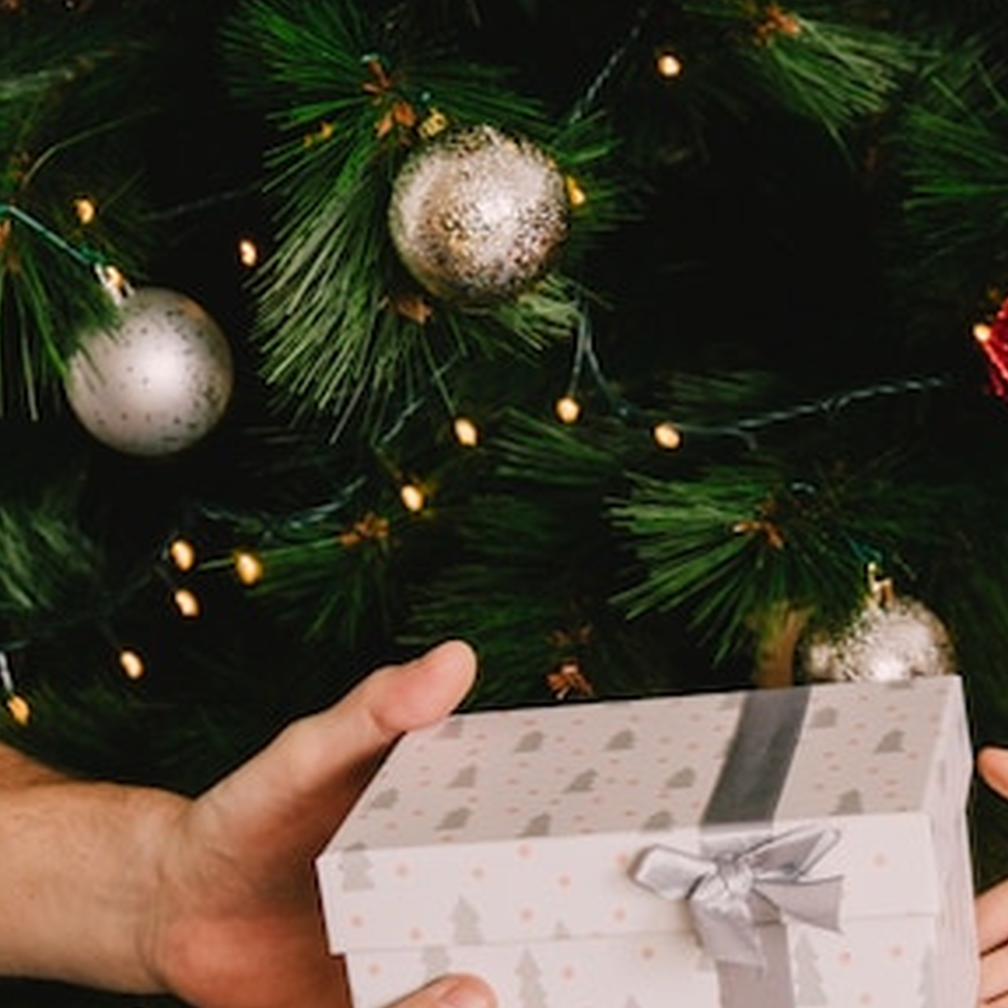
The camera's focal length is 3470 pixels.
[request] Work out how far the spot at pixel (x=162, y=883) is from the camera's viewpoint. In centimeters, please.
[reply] 132 cm
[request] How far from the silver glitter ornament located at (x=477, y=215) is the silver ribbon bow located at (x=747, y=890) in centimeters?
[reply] 26 cm
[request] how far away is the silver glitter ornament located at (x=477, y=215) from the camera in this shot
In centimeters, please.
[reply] 118 cm
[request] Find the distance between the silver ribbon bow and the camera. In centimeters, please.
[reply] 109 cm
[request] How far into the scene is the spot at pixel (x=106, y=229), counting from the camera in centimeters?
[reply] 130 cm
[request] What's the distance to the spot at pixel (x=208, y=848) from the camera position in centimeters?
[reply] 129 cm
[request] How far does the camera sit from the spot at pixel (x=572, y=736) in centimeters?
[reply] 118 cm
